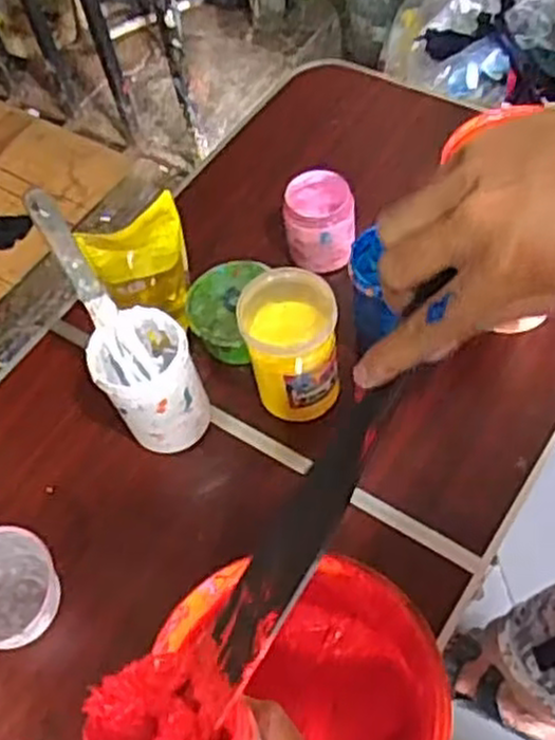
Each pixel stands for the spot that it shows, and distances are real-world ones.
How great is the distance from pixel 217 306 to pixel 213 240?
118 mm

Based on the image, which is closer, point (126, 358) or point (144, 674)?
point (144, 674)

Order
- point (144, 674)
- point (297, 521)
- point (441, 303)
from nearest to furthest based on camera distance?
point (441, 303) → point (144, 674) → point (297, 521)

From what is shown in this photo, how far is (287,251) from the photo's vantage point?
1.02m

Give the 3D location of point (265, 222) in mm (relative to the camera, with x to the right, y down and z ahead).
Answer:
(-15, -192, 1037)

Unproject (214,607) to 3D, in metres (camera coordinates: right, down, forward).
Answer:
(-0.051, 0.190, 0.635)

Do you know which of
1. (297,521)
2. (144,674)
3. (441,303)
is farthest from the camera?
(297,521)

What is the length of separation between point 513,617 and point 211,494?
349 mm

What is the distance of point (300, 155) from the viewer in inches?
43.56

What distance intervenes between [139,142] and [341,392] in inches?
50.56

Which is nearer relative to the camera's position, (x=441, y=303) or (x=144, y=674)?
(x=441, y=303)

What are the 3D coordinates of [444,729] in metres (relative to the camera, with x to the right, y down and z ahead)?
(0.118, 0.255, 0.561)

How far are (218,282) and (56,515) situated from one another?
318mm

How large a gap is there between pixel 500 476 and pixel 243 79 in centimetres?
151.5

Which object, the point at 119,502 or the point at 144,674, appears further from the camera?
the point at 119,502

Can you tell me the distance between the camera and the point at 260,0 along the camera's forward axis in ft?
6.68

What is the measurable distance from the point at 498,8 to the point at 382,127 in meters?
0.76

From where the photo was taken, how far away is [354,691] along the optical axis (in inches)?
28.31

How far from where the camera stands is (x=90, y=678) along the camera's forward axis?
29.64 inches

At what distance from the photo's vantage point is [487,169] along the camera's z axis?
32.1 cm

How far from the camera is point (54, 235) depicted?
0.73 meters

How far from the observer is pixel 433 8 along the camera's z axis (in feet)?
5.67

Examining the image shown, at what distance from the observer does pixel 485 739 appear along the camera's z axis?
1.31m
